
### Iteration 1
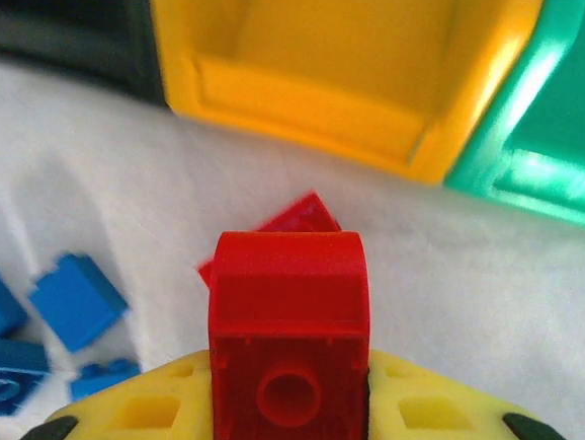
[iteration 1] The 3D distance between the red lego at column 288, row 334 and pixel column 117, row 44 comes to 0.15 m.
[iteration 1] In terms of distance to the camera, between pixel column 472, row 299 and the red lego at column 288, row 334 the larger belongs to pixel column 472, row 299.

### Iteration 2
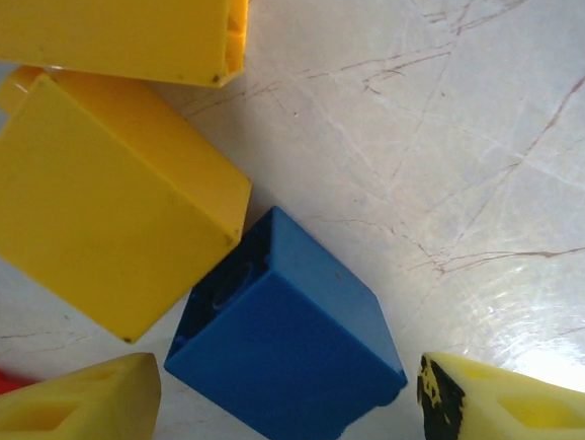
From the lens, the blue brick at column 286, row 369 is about 0.08 m away.
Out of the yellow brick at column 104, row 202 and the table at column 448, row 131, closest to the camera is the yellow brick.
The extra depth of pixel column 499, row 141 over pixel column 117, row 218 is 0.03 m.

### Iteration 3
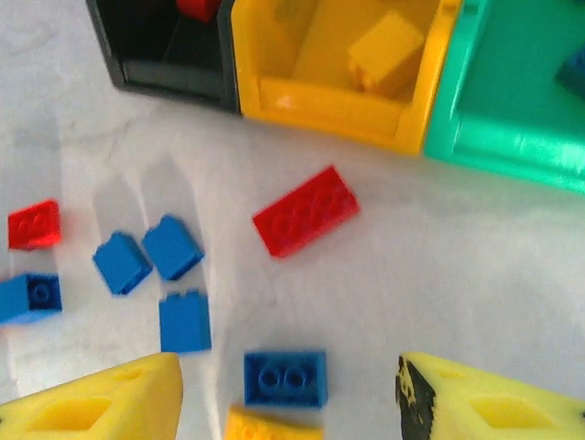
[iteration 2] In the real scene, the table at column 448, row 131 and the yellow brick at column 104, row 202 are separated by 0.07 m, point to point.

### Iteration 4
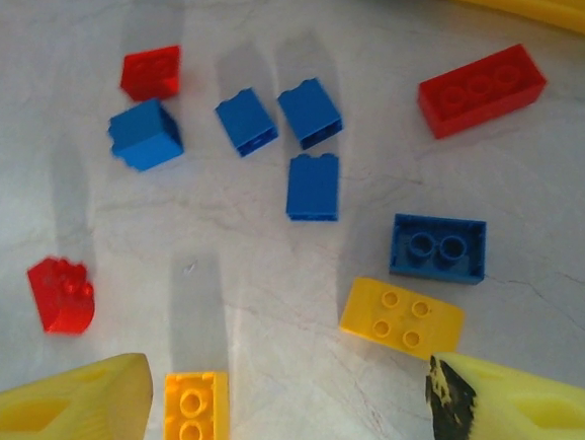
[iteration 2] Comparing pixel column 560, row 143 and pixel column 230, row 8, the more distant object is pixel column 560, row 143.

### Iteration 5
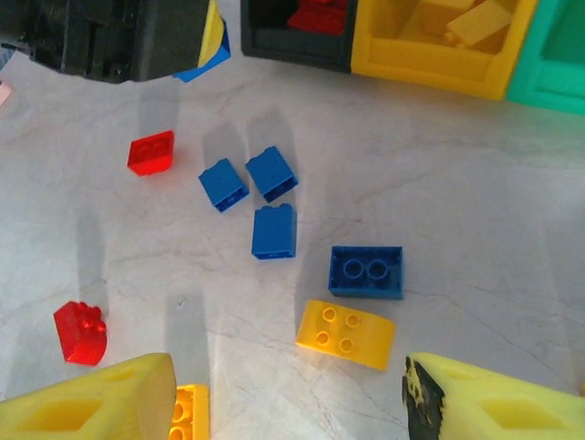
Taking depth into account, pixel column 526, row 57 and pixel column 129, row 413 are 0.30 m apart.
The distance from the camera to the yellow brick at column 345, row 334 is 0.26 m.
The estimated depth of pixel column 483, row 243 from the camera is 0.27 m.
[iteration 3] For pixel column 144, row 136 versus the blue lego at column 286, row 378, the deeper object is pixel column 144, row 136.
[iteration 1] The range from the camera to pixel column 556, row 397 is 0.19 m.

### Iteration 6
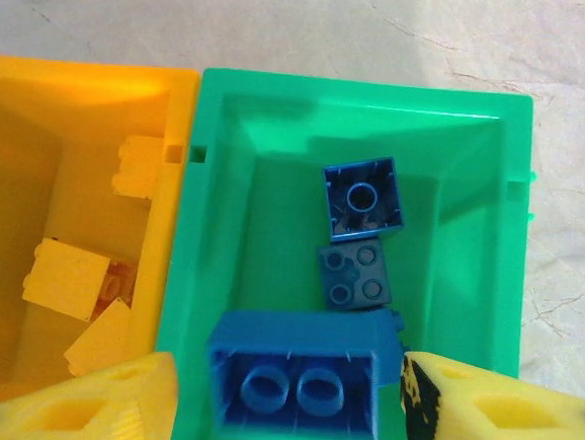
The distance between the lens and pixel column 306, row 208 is 0.22 m.
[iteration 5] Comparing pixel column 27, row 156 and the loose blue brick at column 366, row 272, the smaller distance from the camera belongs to the loose blue brick at column 366, row 272.
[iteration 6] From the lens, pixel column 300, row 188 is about 0.22 m away.
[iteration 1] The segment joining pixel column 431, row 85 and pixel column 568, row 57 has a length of 0.06 m.
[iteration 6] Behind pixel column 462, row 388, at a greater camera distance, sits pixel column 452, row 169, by 0.12 m.
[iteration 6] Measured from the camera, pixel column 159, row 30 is 0.25 m away.
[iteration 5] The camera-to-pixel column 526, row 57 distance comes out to 0.26 m.
